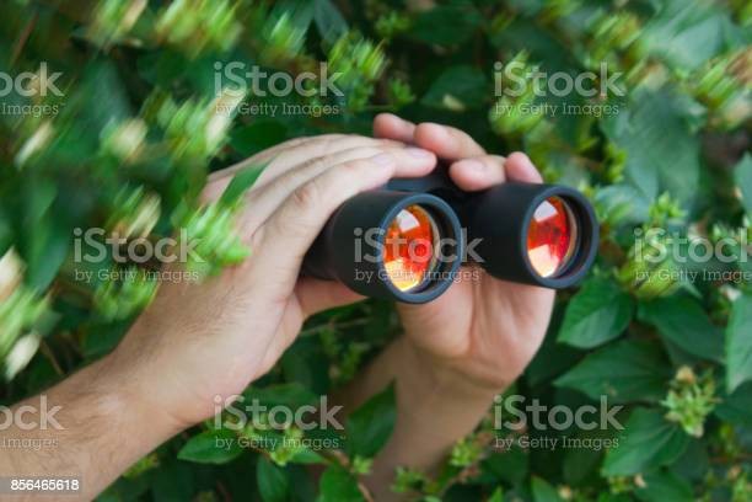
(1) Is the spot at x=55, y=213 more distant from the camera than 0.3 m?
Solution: Yes
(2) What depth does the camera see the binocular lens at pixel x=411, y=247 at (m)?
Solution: Approx. 0.677 m
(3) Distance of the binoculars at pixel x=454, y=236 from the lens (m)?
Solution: Approx. 0.666 m
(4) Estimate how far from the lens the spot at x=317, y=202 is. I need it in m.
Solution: Approx. 0.653 m
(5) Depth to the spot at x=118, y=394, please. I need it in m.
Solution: Approx. 0.657 m
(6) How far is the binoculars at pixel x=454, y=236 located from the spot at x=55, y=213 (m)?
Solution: Approx. 0.205 m
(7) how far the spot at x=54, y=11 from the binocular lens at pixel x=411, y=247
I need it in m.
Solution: Approx. 0.202 m
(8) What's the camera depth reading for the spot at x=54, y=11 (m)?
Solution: Approx. 0.578 m
